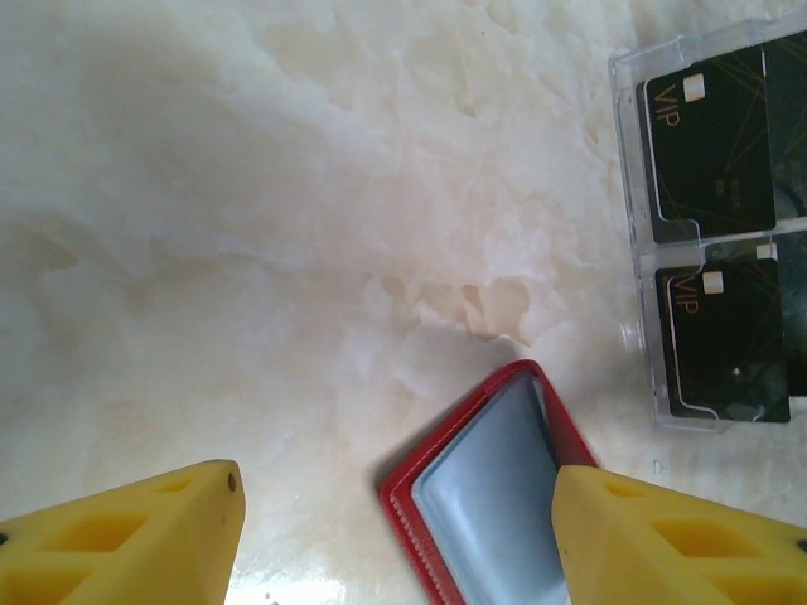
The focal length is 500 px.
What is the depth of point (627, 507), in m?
0.073
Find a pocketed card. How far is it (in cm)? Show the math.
Pixel: (721, 308)
Edge pixels: (715, 262), (730, 418)
Apparent span = √((730 − 715)² + (418 − 262)²) = 157 px
Physical span ≈ 8.2 cm
Depth = focal length × physical span ÷ apparent span = 500 × 8.2 ÷ 157 = 26.1 cm
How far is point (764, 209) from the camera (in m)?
0.235
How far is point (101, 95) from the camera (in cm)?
11.5
